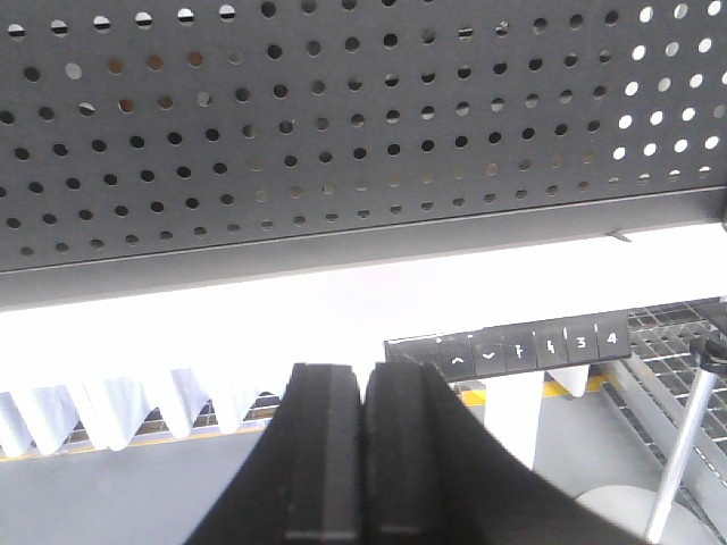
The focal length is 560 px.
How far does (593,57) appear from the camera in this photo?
24.7 cm

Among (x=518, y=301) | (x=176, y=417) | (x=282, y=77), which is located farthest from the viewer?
(x=176, y=417)

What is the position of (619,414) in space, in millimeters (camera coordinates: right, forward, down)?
(559, 1233, 353)

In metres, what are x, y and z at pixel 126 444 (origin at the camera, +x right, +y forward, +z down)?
(-0.513, 1.224, 0.415)

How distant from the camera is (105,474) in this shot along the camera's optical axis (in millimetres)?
1183

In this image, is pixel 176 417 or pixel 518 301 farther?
pixel 176 417

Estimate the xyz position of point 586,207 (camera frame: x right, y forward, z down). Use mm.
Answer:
(114, 287, -24)

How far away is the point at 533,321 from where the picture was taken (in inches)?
11.23

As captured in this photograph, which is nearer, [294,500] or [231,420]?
[294,500]

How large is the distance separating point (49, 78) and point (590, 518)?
24.2 centimetres

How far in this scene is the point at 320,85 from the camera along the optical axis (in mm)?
241

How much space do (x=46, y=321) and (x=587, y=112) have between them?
275 millimetres

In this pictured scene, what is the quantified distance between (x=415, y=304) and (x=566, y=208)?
9.1 cm

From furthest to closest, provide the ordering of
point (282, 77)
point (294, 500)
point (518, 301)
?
point (518, 301), point (282, 77), point (294, 500)

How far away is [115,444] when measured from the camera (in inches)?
47.55

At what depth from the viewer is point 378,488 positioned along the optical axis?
2.97 inches

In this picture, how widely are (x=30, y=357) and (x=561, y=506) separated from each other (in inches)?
10.68

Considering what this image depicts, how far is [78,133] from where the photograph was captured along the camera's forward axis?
0.238 meters

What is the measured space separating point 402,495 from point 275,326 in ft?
0.673

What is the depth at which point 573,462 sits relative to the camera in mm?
1142

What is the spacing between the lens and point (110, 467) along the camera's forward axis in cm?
119.6

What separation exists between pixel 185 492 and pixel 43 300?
0.989 meters

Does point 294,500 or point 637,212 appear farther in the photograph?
point 637,212
